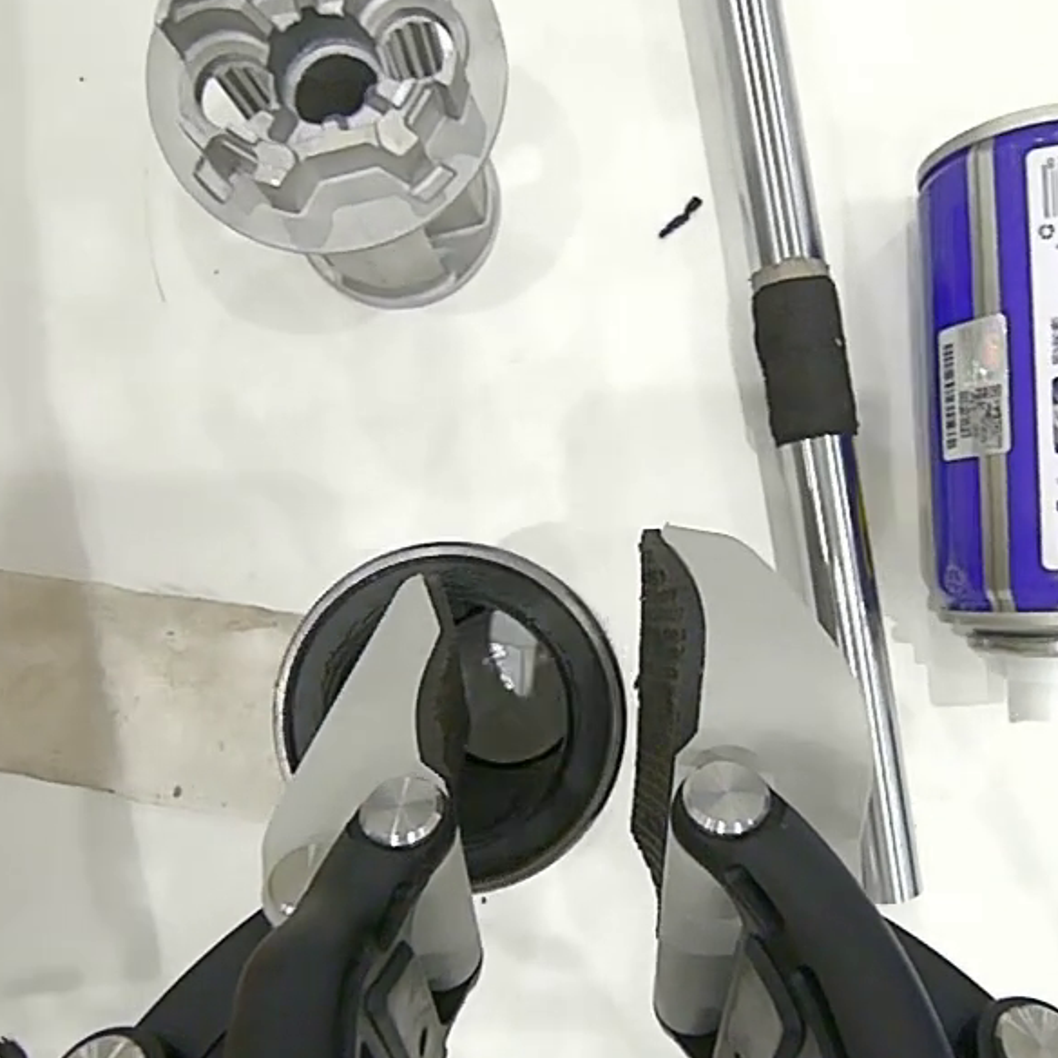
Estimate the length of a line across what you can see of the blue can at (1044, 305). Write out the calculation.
True size: about 9.8 cm
Edges: (1038, 110), (1055, 657)
Size in pixels = sqrt((1055 - 1038)^2 + (657 - 110)^2) = 547 px
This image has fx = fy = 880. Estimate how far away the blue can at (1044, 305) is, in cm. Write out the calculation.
Depth = focal length * true size / size in pixels = 880 * 9.8 / 547 = 15.8 cm
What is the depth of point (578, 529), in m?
0.19
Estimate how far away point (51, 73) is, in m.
0.19
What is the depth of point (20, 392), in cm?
19.0
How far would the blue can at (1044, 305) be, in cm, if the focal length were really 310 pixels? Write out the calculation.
Depth = focal length * true size / size in pixels = 310 * 9.8 / 547 = 5.6 cm
